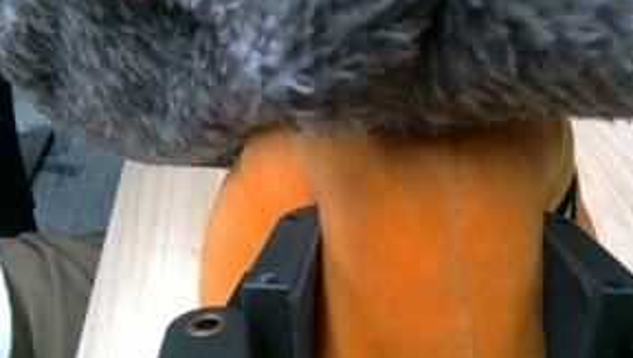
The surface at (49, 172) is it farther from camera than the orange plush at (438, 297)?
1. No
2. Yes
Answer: 2
